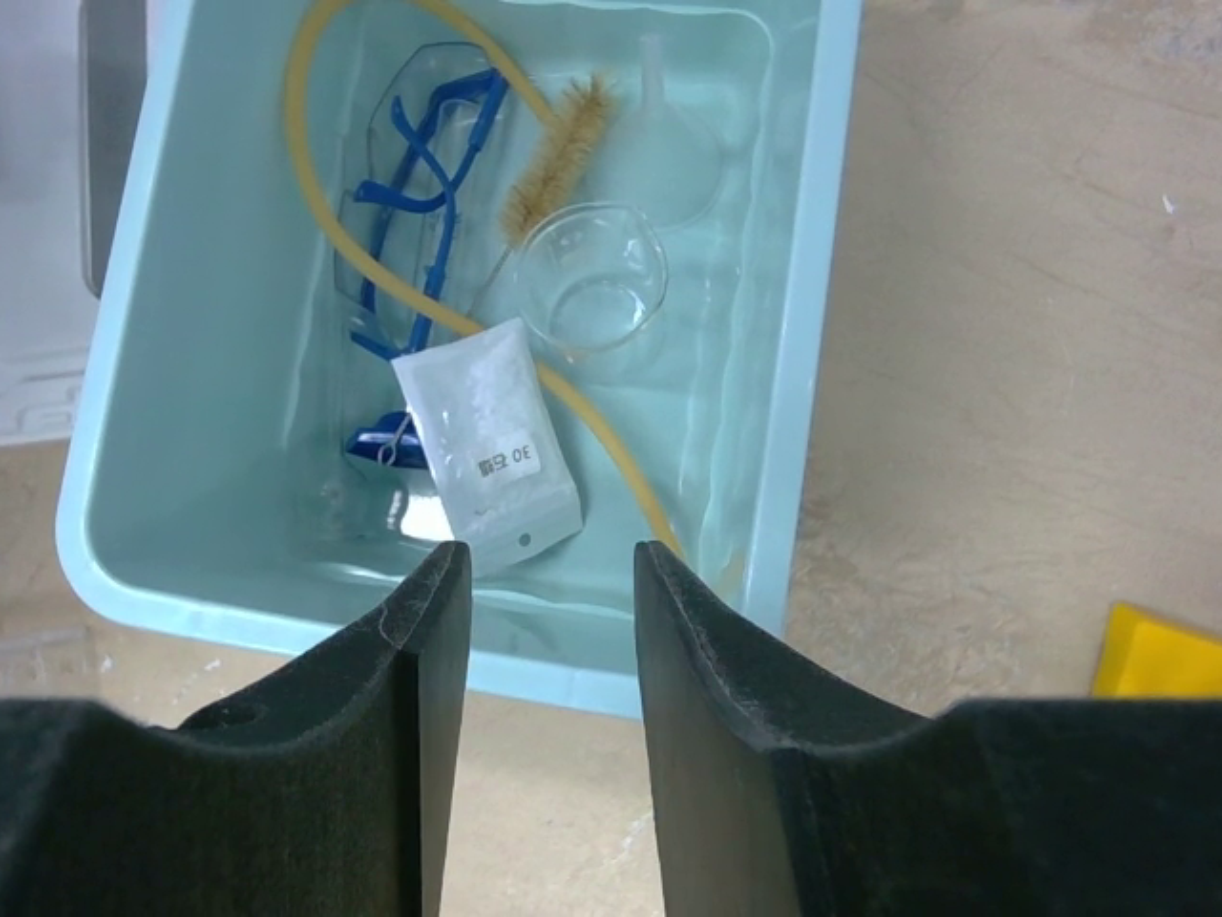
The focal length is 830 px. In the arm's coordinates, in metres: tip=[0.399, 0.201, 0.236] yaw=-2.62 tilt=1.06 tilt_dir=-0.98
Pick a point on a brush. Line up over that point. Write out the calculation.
Brush: pixel (556, 163)
Where the gripper would land: (622, 585)
Gap right in the picture ≈ -0.027 m
Gap up in the picture ≈ 0.194 m
Picture right, in the arm's axes = (cos(yaw), sin(yaw)) = (cos(-2.62), sin(-2.62)) = (-0.867, -0.498)
Picture up, in the arm's axes = (-sin(yaw), cos(yaw)) = (0.498, -0.867)
Move = gap right × picture right + gap up × picture up = -0.027 × (-0.867, -0.498) + 0.194 × (0.498, -0.867) = (0.120, -0.155) m
Target = tip + move = (0.399, 0.201) + (0.120, -0.155) = (0.519, 0.046) m
Length of the move = √(0.120² + (-0.155)²) = 0.196 m
Lined up already (within 0.02 m)? 0.196 ≥ 0.02, so no
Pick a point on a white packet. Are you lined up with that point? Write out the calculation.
White packet: pixel (489, 449)
Where the gripper would land: (622, 585)
Gap right in the picture ≈ -0.051 m
Gap up in the picture ≈ 0.054 m
Picture right, in the arm's axes = (cos(yaw), sin(yaw)) = (cos(-2.62), sin(-2.62)) = (-0.867, -0.498)
Picture up, in the arm's axes = (-sin(yaw), cos(yaw)) = (0.498, -0.867)
Move = gap right × picture right + gap up × picture up = -0.051 × (-0.867, -0.498) + 0.054 × (0.498, -0.867) = (0.071, -0.021) m
Target = tip + move = (0.399, 0.201) + (0.071, -0.021) = (0.470, 0.180) m
Length of the move = √(0.071² + (-0.021)²) = 0.074 m
Lined up (within 0.02 m)? 0.074 ≥ 0.02, so no
